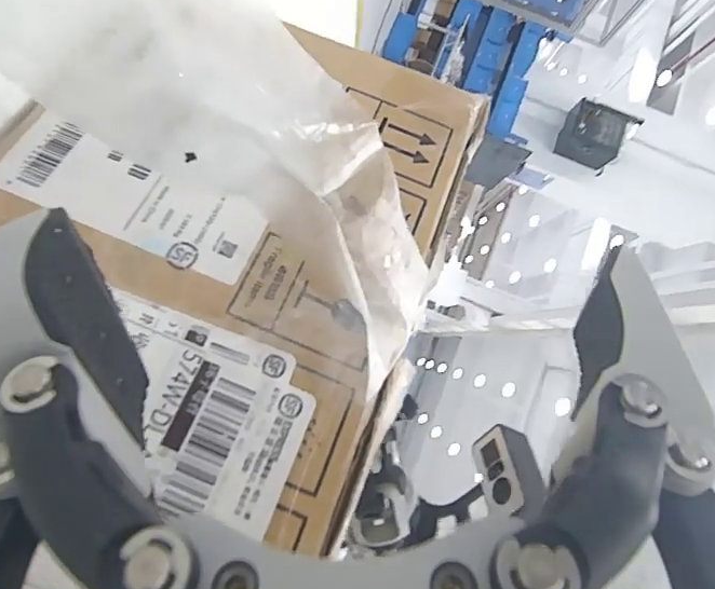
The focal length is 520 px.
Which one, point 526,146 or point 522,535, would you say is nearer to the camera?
point 522,535

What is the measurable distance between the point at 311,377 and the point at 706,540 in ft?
0.355

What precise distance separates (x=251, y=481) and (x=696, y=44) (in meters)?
6.785

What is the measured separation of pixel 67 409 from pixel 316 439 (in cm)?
9.3

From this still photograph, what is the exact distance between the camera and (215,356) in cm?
16.1

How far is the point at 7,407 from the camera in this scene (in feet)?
0.238

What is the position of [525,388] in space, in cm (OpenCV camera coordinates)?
(219.3, 122.2, 696.2)

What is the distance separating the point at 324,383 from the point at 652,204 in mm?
5636

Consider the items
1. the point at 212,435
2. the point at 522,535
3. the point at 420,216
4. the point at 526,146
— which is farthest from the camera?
the point at 526,146

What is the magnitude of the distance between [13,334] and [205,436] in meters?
0.083

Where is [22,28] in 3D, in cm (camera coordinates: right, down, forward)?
(-11.6, -9.1, 16.2)

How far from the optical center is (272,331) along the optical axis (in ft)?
0.545

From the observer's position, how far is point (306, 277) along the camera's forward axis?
174 millimetres

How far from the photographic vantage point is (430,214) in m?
0.191

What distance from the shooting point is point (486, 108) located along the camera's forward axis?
211mm

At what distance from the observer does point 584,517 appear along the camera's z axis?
73mm

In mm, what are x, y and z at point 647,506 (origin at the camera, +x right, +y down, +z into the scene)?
(41, 30, 76)

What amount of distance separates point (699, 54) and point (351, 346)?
6.745m

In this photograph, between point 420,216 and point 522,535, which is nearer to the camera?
point 522,535

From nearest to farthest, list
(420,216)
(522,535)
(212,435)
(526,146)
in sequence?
(522,535)
(212,435)
(420,216)
(526,146)

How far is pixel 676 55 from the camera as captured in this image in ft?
17.437

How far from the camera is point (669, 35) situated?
5381mm

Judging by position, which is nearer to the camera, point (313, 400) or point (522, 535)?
point (522, 535)
